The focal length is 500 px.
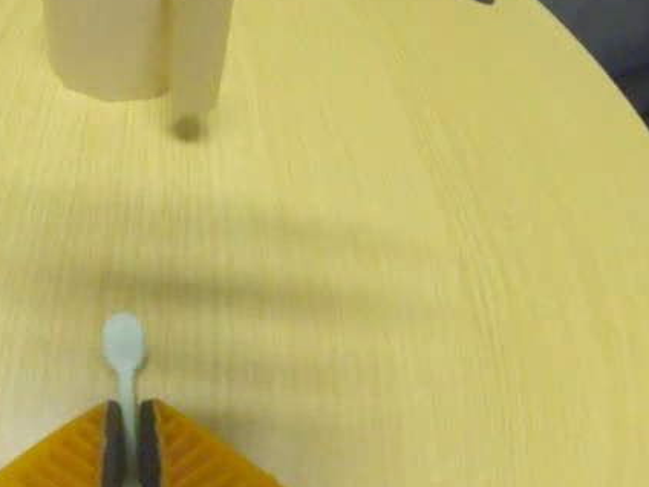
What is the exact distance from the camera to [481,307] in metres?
0.215

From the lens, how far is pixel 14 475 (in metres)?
0.084

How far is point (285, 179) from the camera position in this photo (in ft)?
0.702

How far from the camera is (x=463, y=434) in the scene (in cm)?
17.9

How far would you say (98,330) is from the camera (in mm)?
151

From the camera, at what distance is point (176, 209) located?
187 millimetres

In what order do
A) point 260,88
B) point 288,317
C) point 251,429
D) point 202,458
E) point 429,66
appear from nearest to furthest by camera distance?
point 202,458, point 251,429, point 288,317, point 260,88, point 429,66

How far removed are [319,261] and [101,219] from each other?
8.8 centimetres

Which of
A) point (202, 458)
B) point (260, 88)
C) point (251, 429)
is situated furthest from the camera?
point (260, 88)

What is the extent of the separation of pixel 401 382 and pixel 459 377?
28 mm

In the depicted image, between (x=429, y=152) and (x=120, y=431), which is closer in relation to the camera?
(x=120, y=431)

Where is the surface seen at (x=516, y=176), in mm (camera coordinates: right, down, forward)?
(117, -39, 275)

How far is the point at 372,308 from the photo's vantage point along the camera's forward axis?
0.637 ft

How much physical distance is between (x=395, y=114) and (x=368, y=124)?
2.5cm

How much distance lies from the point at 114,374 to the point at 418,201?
160 millimetres

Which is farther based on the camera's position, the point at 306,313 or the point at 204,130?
the point at 204,130

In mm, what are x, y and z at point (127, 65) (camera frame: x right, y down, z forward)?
(-83, -90, 191)

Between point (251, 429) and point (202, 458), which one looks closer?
point (202, 458)

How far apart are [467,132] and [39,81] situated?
0.241 meters

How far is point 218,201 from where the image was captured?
19.6cm

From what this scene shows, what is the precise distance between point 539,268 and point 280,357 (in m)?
0.150

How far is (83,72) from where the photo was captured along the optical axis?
0.630 ft

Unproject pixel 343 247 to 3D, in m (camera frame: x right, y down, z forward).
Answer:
(0.008, 0.002, 0.205)
